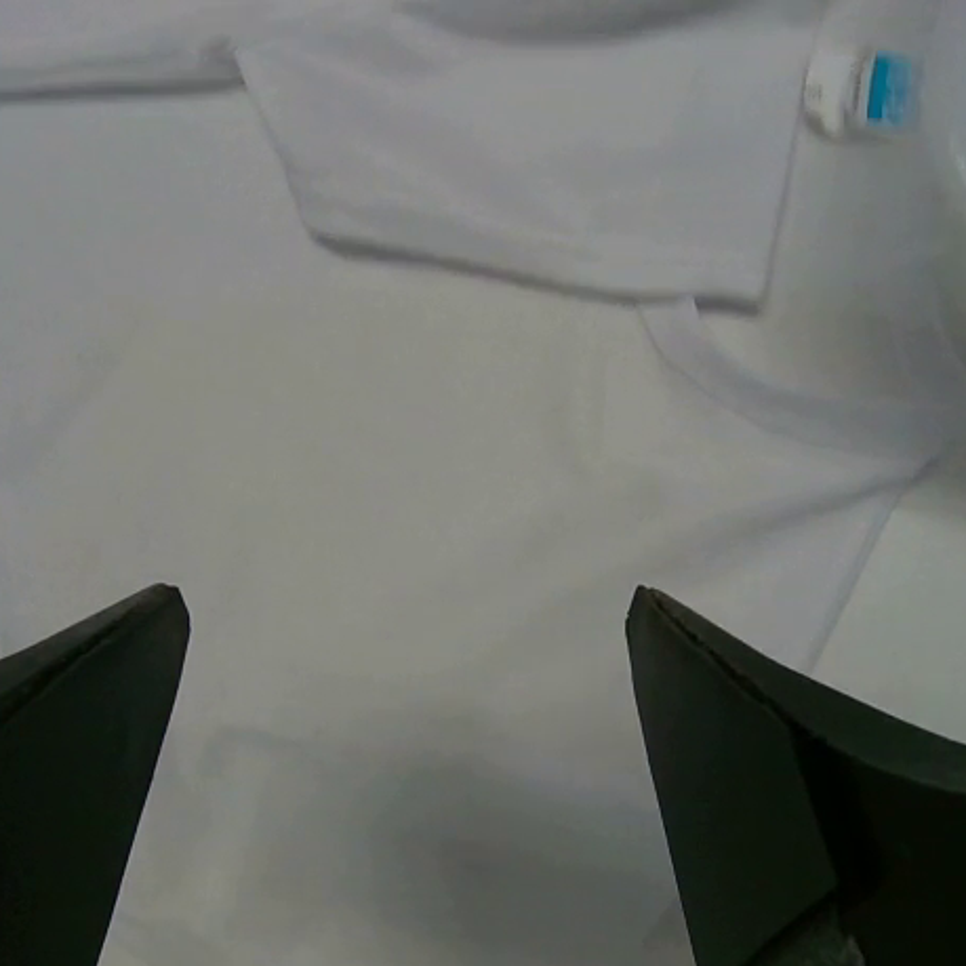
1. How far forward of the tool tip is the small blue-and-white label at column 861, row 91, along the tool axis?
0.16 metres.
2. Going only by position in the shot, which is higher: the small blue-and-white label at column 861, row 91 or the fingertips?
The small blue-and-white label at column 861, row 91.
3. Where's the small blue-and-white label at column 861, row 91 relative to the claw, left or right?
Right.
